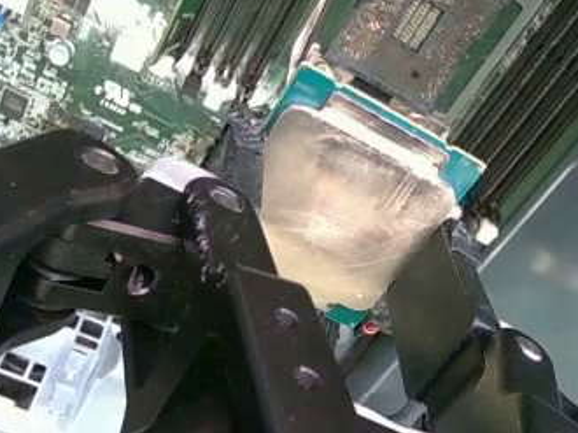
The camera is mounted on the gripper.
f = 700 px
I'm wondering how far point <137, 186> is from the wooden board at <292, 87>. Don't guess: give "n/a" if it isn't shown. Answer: n/a
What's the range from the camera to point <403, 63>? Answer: 284 mm
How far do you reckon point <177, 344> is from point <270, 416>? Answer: 32 mm
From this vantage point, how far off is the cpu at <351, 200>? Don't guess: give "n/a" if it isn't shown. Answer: 145 mm
